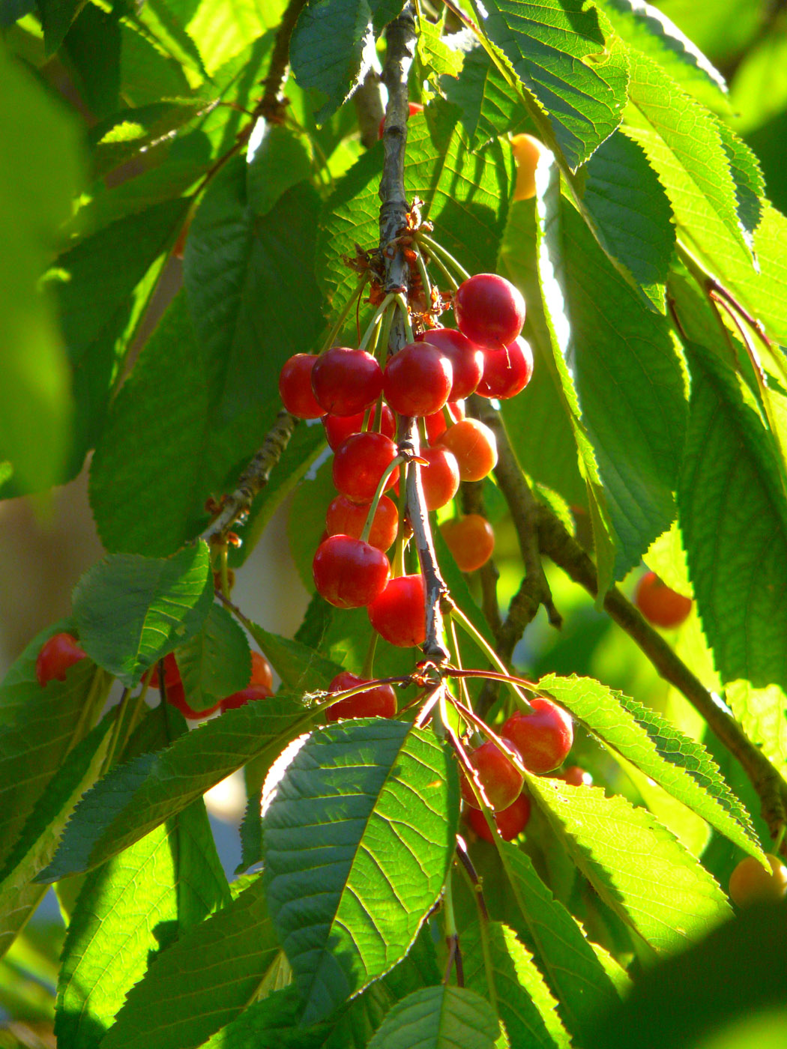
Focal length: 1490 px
Which of the red cherry at 349,572 and the point at 546,477 is at the front, depth-wise?
Answer: red cherry at 349,572
I'd like the distance from the camera to the point at 114,607. Use m.
Answer: 0.431
Report the depth value at the light green leaf at 357,853. Use m.
Answer: 0.335
I'd like the distance from the camera to the point at 407,895. Use m.
Answer: 0.334
Give me the range from the camera to the point at 34,142. Use m.
Answer: 0.223
